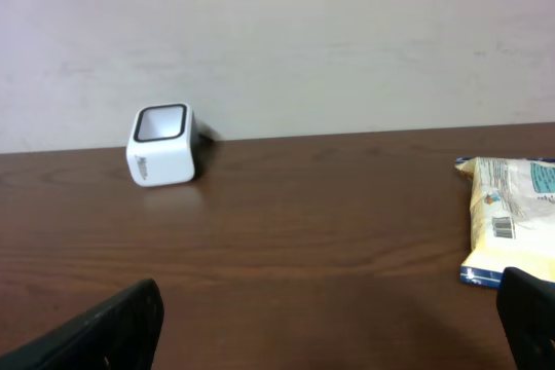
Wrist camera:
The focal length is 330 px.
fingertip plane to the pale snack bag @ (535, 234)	18.2 cm.
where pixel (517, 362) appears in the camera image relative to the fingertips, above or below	Below.
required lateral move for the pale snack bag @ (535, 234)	Right.
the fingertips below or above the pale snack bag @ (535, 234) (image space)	Below.
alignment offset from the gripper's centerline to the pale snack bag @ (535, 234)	19.2 cm to the right; 9.5 cm down.
